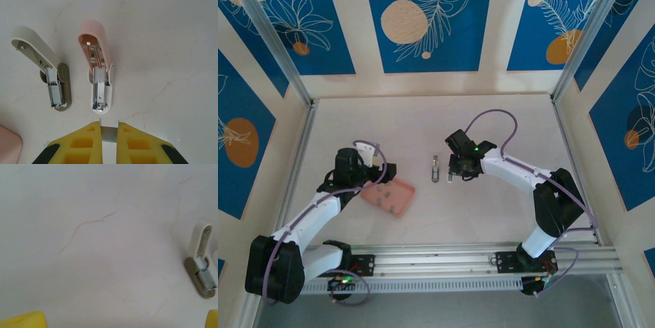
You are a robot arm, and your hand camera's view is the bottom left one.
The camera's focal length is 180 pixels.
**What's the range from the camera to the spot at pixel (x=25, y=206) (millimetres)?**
279 mm.

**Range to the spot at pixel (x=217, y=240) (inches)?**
I'd say 12.6 in.

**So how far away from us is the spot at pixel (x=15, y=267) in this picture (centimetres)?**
22.9 cm.

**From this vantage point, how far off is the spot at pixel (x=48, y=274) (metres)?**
Its depth is about 0.232 m.

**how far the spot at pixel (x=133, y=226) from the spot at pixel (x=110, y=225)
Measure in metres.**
I'd say 0.039 m.

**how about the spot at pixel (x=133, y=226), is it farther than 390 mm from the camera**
no

